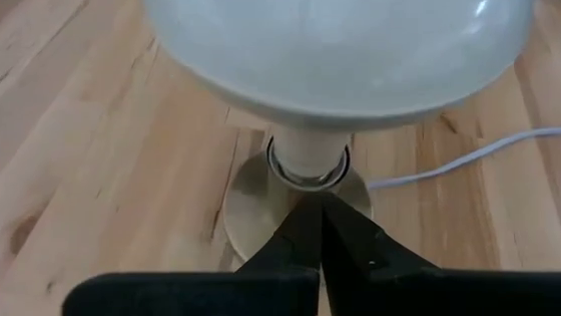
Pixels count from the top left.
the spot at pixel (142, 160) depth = 24.4 cm
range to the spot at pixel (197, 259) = 20.8 cm
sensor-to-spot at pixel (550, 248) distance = 21.4 cm
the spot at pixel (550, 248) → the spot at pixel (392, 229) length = 10.9 cm
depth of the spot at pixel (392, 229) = 22.0 cm
